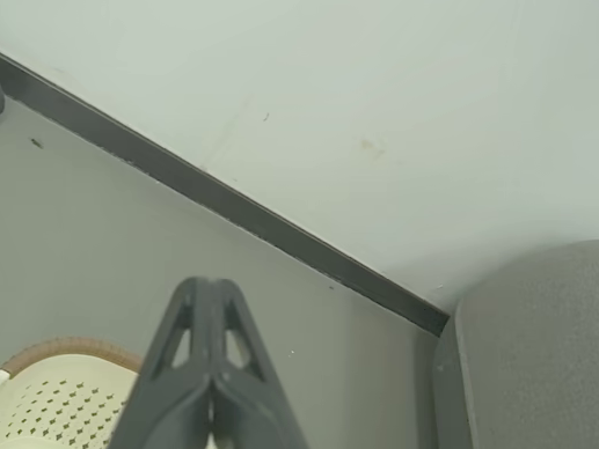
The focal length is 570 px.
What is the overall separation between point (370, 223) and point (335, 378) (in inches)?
8.86

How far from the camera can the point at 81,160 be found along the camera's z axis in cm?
74.0

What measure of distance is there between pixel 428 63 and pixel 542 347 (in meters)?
0.35

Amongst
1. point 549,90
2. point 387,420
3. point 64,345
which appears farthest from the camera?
point 387,420

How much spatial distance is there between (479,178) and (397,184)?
9.8 cm

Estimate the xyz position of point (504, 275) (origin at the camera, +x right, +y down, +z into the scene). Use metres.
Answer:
(0.274, 0.073, 0.819)

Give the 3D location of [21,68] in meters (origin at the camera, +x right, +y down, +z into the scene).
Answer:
(-0.359, -0.205, 0.705)

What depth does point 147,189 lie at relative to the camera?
785 mm

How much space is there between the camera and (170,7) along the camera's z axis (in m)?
0.65

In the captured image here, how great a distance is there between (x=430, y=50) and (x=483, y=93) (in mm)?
82

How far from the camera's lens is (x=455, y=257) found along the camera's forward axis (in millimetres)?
865

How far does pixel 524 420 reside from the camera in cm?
64.9

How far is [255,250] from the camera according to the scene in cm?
84.5

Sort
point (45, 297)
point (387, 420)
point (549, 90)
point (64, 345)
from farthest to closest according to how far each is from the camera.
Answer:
point (387, 420) → point (549, 90) → point (45, 297) → point (64, 345)

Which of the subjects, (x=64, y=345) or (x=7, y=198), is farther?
(x=7, y=198)

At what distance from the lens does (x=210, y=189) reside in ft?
2.67

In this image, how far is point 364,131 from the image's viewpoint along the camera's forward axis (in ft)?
2.43

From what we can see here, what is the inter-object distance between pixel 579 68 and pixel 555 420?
375mm

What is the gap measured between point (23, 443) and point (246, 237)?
1.491 feet

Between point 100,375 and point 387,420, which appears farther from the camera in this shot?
point 387,420

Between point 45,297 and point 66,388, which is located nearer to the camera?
point 66,388

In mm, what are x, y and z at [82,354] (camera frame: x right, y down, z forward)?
(-166, 101, 412)

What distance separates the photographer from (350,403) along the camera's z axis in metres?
0.78
